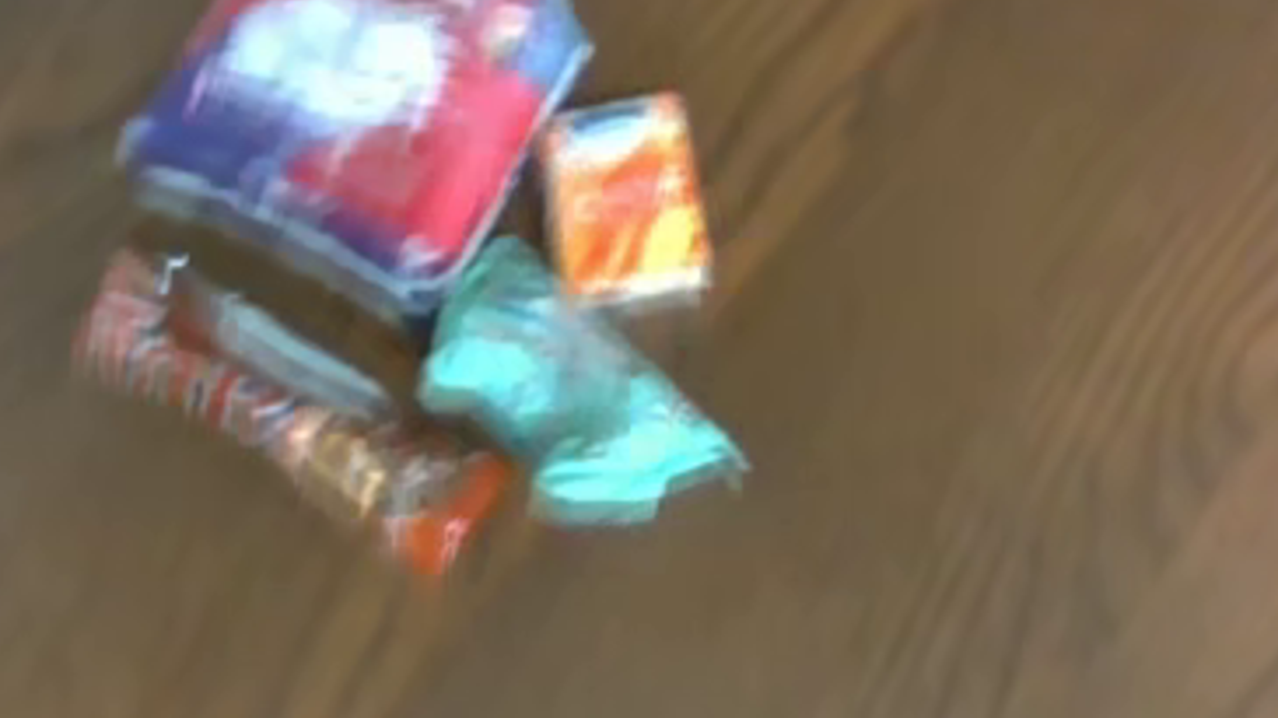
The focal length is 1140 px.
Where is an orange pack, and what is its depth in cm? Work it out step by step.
Pixel: (631, 250)
Opposite edges: (606, 107), (641, 300)
Apparent size = √((641 − 606)² + (300 − 107)²) = 196 px
Physical size ≈ 7.5 cm
Distance from the camera = focal length × physical size / apparent size = 1140 × 7.5 / 196 = 43.6 cm
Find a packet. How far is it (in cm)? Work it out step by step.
Pixel: (540, 373)
Opposite edges: (450, 302), (661, 502)
Apparent size = √((661 − 450)² + (502 − 302)²) = 291 px
Physical size ≈ 10.3 cm
Distance from the camera = focal length × physical size / apparent size = 1140 × 10.3 / 291 = 40.4 cm
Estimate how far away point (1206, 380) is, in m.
0.409
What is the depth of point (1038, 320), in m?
0.421
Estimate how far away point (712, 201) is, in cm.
44.6
